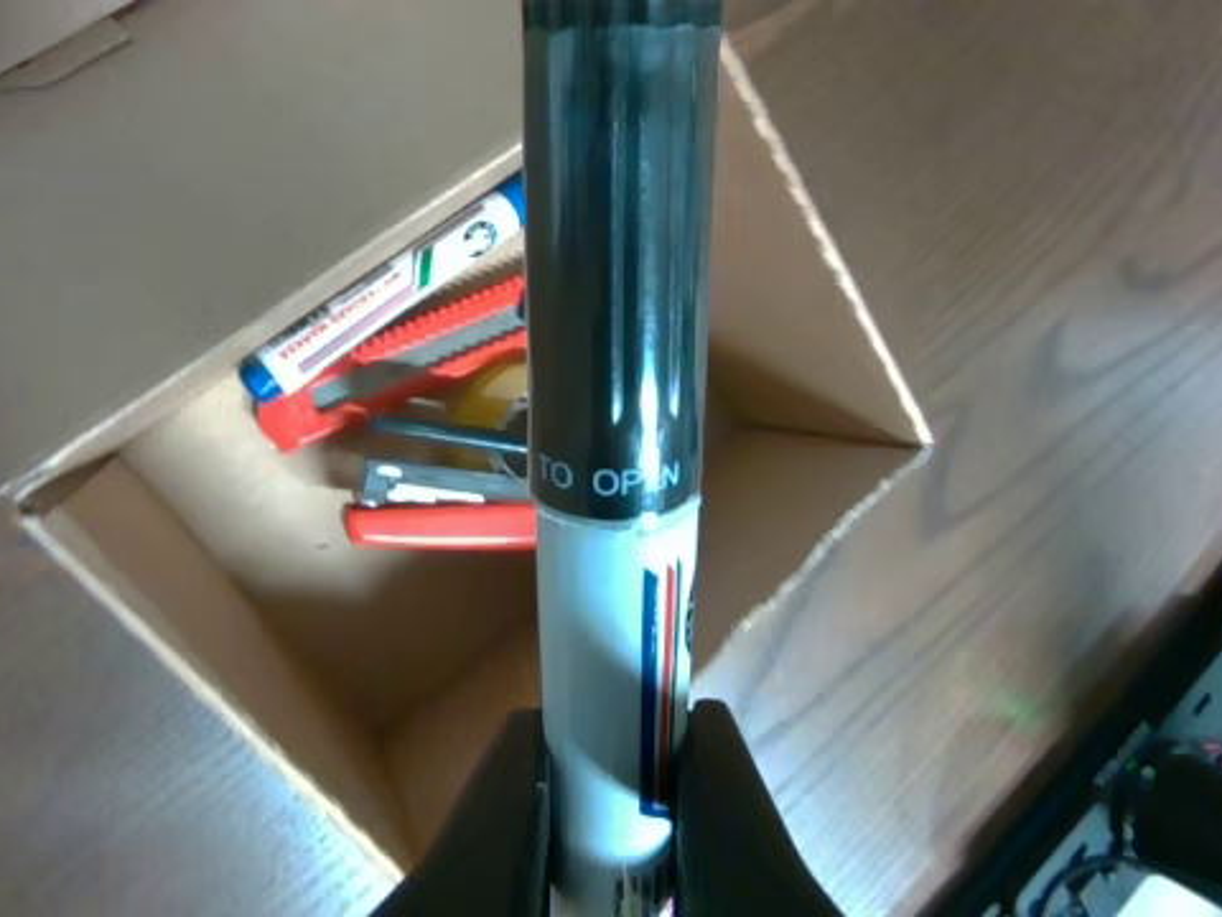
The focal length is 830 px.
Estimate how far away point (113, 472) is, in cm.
22.8
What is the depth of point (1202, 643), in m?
0.453
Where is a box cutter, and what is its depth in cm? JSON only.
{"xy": [444, 345], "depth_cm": 27.6}
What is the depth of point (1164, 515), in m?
0.453
